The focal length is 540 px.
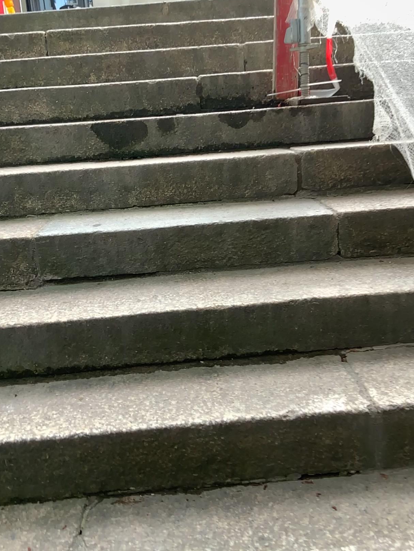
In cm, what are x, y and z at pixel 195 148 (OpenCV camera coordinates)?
(-5, -57, 238)

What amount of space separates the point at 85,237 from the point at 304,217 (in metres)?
0.75

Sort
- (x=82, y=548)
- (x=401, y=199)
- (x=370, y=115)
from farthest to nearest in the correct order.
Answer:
(x=370, y=115) > (x=401, y=199) > (x=82, y=548)

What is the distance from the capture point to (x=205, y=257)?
185 cm

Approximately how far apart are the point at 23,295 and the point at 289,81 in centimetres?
159

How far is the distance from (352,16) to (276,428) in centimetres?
152

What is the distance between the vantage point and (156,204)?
2.12 meters

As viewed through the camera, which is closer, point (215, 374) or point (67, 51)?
point (215, 374)

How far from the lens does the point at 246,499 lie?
4.16 ft

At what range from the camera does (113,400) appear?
4.64ft

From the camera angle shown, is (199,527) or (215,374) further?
(215,374)

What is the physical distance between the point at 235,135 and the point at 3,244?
113cm

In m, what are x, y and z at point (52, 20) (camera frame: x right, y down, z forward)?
(-0.95, -1.56, 3.25)

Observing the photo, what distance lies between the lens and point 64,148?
2.37 m

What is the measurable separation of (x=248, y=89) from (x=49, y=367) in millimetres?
1740

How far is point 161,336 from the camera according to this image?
1579 mm

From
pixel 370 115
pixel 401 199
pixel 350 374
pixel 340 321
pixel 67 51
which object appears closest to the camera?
pixel 350 374

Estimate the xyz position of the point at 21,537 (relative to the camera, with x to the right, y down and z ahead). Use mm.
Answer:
(-401, 567, 1200)

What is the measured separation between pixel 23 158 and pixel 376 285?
1581 mm

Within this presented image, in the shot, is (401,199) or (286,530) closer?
(286,530)

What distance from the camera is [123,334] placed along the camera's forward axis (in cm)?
157

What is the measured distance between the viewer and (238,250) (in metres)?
1.85

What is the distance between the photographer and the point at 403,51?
169 cm
